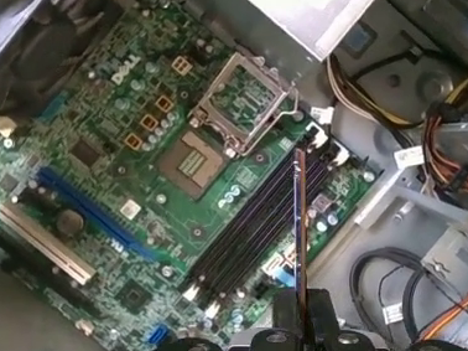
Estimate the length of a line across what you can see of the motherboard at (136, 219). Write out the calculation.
Real span ≈ 24.8 cm
Endpoints: (59, 310), (267, 67)
Apparent span = √((267 - 59)² + (310 - 67)²) = 320 px
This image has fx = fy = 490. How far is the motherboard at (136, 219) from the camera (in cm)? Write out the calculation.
Depth = focal length · real span / apparent span = 490 · 24.8 / 320 = 38.0 cm
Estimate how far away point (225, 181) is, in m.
0.378
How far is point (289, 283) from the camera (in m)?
0.364
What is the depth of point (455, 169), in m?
0.360
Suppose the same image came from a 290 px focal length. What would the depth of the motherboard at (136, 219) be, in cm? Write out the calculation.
Depth = focal length · real span / apparent span = 290 · 24.8 / 320 = 22.5 cm
